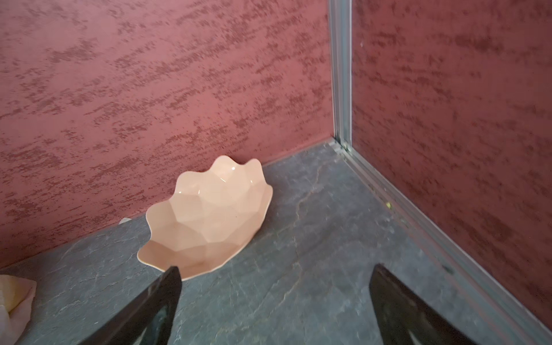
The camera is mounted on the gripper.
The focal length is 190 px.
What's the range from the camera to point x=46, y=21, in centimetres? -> About 28.4 cm
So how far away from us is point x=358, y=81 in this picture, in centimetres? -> About 41.0 cm
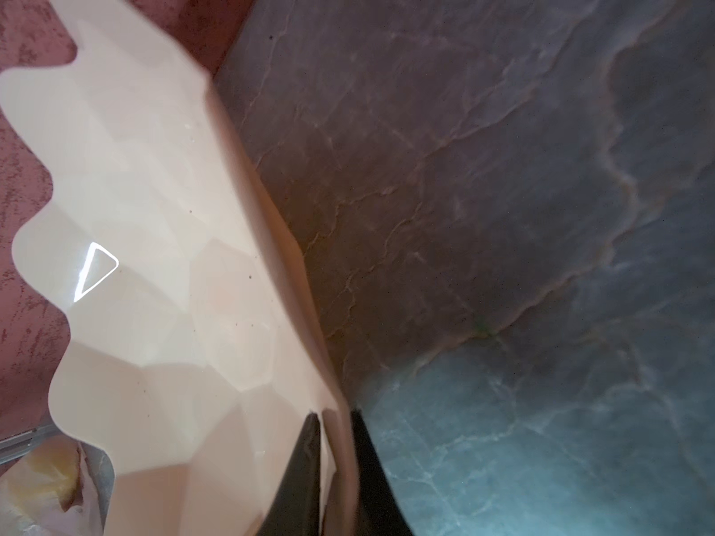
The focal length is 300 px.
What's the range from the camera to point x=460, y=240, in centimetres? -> About 10.6 cm
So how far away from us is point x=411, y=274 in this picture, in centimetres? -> About 11.6 cm
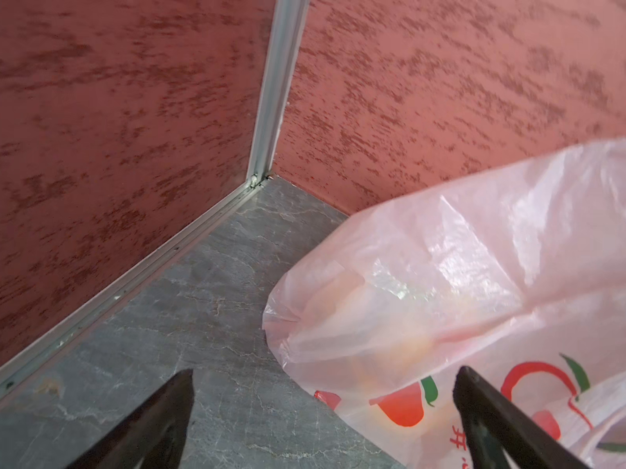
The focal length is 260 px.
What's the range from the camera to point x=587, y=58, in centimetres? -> About 29.7 cm
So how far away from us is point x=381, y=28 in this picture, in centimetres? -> About 36.3 cm
